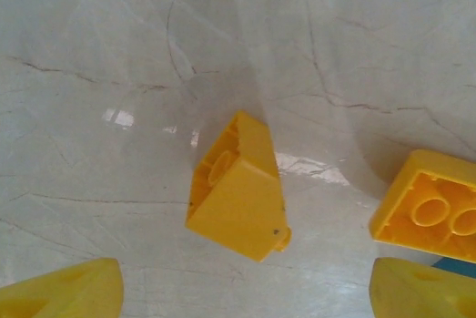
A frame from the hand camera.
the yellow sloped plastic brick seen at (235,186) offset from the gripper tips along pointing direction:
0.018 m
gripper tip distance to the upturned yellow rectangular brick seen at (459,210):
0.080 m
EE vertical move in image to aim at the yellow sloped plastic brick seen at (235,186):
up
